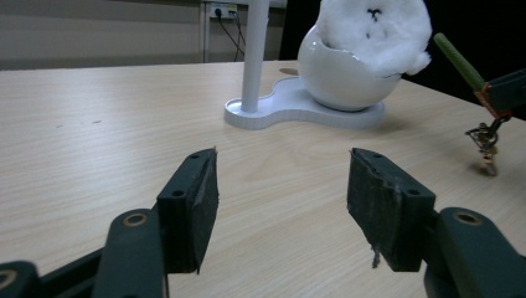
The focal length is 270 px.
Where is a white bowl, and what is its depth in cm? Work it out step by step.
Position in the image: (343, 85)
Edges: (299, 54), (379, 100)
Span in the image = √((379 − 299)² + (100 − 54)²) = 92 px
True span ≈ 11.6 cm
Distance from the camera = focal length × true span / span in the image = 270 × 11.6 / 92 = 34.0 cm
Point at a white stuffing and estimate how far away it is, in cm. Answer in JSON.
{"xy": [377, 27], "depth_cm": 32.5}
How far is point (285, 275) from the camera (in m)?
0.154
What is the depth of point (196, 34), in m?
1.511
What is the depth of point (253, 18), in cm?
26.4
